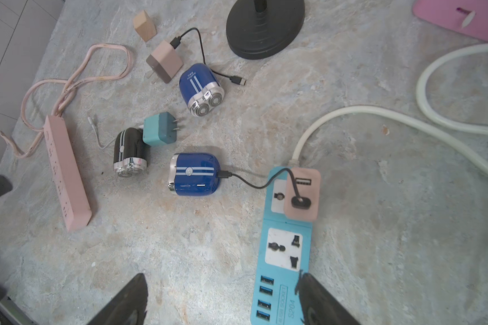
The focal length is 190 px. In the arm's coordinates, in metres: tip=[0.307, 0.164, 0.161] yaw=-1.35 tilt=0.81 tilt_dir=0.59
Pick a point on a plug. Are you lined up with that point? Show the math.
Plug: at (299, 208)
Going straight down, the gripper lands at: (262, 254)
Error right in the picture ≈ 0.040 m
Error up in the picture ≈ 0.039 m
Picture right, in the arm's axes = (cos(yaw), sin(yaw)) = (cos(-1.35), sin(-1.35)) = (0.219, -0.976)
Picture up, in the arm's axes = (-sin(yaw), cos(yaw)) = (0.976, 0.219)
Move = error right × picture right + error up × picture up = 0.040 × (0.219, -0.976) + 0.039 × (0.976, 0.219) = (0.047, -0.030) m
New position = tip + move = (0.307, 0.164) + (0.047, -0.030) = (0.354, 0.134) m
Distance to move = √(0.047² + (-0.030)²) = 0.056 m
Lined up (within 0.02 m)? 0.056 ≥ 0.02, so no
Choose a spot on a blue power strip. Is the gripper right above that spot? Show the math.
Blue power strip: at (277, 312)
Going straight down, the gripper lands at: (262, 254)
Error right in the picture ≈ 0.012 m
Error up in the picture ≈ -0.049 m
Picture right, in the arm's axes = (cos(yaw), sin(yaw)) = (cos(-1.35), sin(-1.35)) = (0.219, -0.976)
Picture up, in the arm's axes = (-sin(yaw), cos(yaw)) = (0.976, 0.219)
Move = error right × picture right + error up × picture up = 0.012 × (0.219, -0.976) + (-0.049) × (0.976, 0.219) = (-0.045, -0.022) m
New position = tip + move = (0.307, 0.164) + (-0.045, -0.022) = (0.262, 0.142) m
Distance to move = √((-0.045)² + (-0.022)²) = 0.050 m
Lined up (within 0.02 m)? 0.050 ≥ 0.02, so no
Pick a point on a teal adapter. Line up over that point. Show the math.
Teal adapter: at (159, 124)
Going straight down, the gripper lands at: (262, 254)
Error right in the picture ≈ -0.147 m
Error up in the picture ≈ 0.166 m
Picture right, in the arm's axes = (cos(yaw), sin(yaw)) = (cos(-1.35), sin(-1.35)) = (0.219, -0.976)
Picture up, in the arm's axes = (-sin(yaw), cos(yaw)) = (0.976, 0.219)
Move = error right × picture right + error up × picture up = -0.147 × (0.219, -0.976) + 0.166 × (0.976, 0.219) = (0.130, 0.180) m
New position = tip + move = (0.307, 0.164) + (0.130, 0.180) = (0.437, 0.344) m
Distance to move = √(0.130² + 0.180²) = 0.222 m
Lined up already (within 0.02 m)? 0.222 ≥ 0.02, so no
